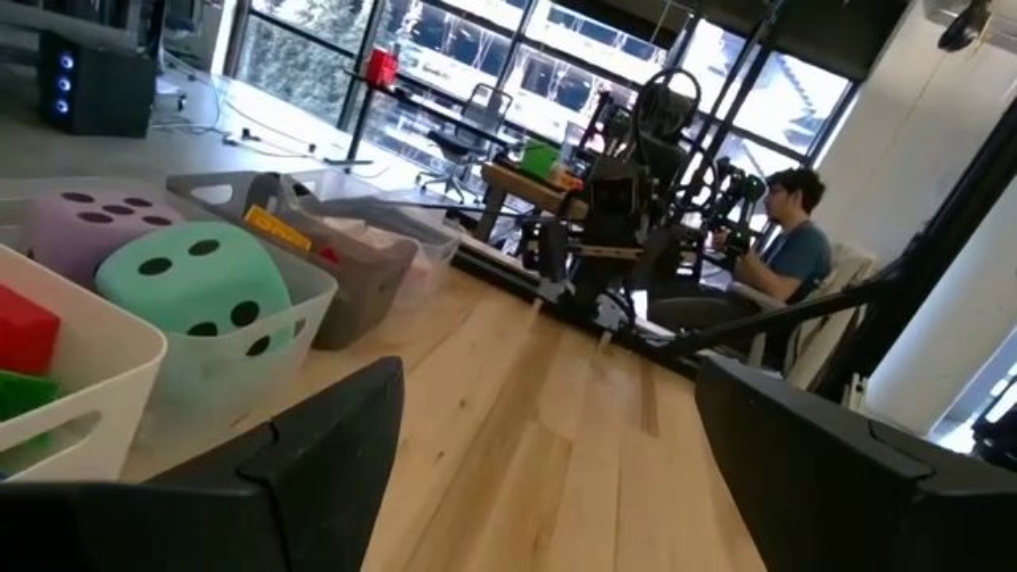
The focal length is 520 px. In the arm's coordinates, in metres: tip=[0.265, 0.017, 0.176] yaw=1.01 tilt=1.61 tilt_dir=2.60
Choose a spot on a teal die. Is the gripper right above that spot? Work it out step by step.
Teal die: pixel (193, 277)
Spot straight below the gripper: below the image
Offset right in the image ≈ -0.162 m
Offset up in the image ≈ 0.170 m
Image right, in the arm's axes = (cos(yaw), sin(yaw)) = (cos(1.01), sin(1.01)) = (0.532, 0.847)
Image up, in the arm's axes = (-sin(yaw), cos(yaw)) = (-0.847, 0.532)
Move = offset right · image right + offset up · image up = -0.162 · (0.532, 0.847) + 0.170 · (-0.847, 0.532) = (-0.230, -0.047) m
Goal = tip + move = (0.265, 0.017) + (-0.230, -0.047) = (0.035, -0.030) m
Distance to move = √((-0.230)² + (-0.047)²) = 0.235 m
Lined up (within 0.02 m)? 0.235 ≥ 0.02, so no
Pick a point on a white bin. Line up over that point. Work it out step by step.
White bin: pixel (112, 348)
Spot straight below the gripper: below the image
Offset right in the image ≈ -0.170 m
Offset up in the image ≈ 0.128 m
Image right, in the arm's axes = (cos(yaw), sin(yaw)) = (cos(1.01), sin(1.01)) = (0.532, 0.847)
Image up, in the arm's axes = (-sin(yaw), cos(yaw)) = (-0.847, 0.532)
Move = offset right · image right + offset up · image up = -0.170 · (0.532, 0.847) + 0.128 · (-0.847, 0.532) = (-0.199, -0.076) m
Goal = tip + move = (0.265, 0.017) + (-0.199, -0.076) = (0.066, -0.059) m
Distance to move = √((-0.199)² + (-0.076)²) = 0.213 m
Lined up already (within 0.02 m)? 0.213 ≥ 0.02, so no
